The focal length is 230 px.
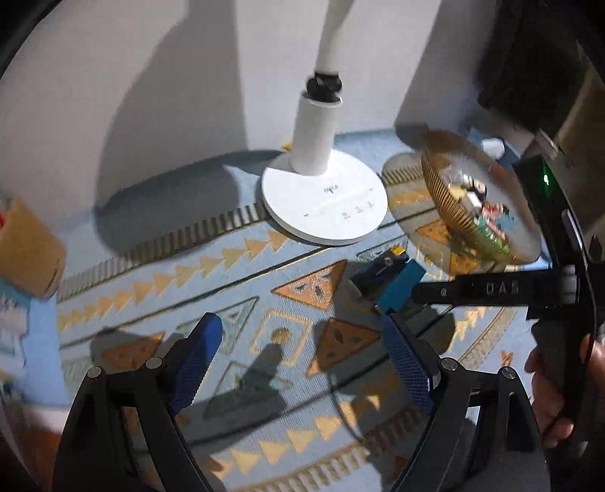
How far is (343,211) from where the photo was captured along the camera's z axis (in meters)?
0.258

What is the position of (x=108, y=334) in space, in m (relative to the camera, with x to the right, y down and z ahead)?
(-0.200, 0.086, 0.170)

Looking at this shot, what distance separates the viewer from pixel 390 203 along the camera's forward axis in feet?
0.983

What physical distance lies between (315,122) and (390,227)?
155mm

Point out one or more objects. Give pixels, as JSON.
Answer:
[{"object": "dark appliance", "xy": [545, 178]}, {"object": "cardboard box", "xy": [27, 250]}]

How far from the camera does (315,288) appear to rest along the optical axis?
227mm

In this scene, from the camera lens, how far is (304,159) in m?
0.262

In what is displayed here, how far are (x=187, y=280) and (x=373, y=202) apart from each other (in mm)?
229

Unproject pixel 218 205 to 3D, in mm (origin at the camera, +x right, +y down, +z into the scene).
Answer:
(-98, -56, 263)

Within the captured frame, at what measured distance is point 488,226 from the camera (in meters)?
0.284

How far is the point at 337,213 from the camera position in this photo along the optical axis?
255mm

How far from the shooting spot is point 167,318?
0.192 metres

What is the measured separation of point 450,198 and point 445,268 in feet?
0.300

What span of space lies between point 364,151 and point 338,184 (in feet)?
0.403

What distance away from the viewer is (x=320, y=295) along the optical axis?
8.81 inches

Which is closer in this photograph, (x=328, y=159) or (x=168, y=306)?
(x=168, y=306)

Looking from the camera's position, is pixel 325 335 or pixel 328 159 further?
pixel 328 159

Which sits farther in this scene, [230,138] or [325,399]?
[230,138]
